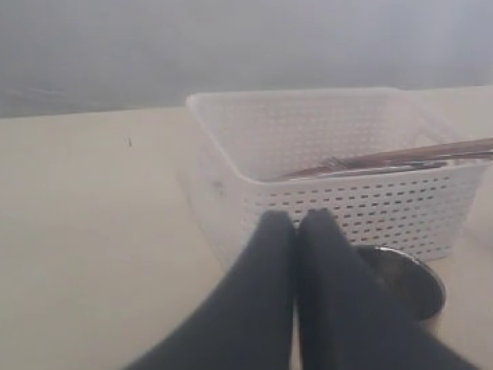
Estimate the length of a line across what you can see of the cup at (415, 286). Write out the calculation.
Physical span: about 5.3 cm
Endpoints: (378, 247), (441, 312)
Span in pixels = sqrt((441 - 378)^2 + (312 - 247)^2) = 91 px
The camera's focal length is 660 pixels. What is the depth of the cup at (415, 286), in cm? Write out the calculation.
Depth = focal length * physical span / span in pixels = 660 * 5.3 / 91 = 38.4 cm
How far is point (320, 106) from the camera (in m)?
0.639
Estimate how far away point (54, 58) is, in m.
0.822
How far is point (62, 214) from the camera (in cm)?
52.3
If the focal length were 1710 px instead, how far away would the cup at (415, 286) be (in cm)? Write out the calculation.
Depth = focal length * physical span / span in pixels = 1710 * 5.3 / 91 = 99.6 cm
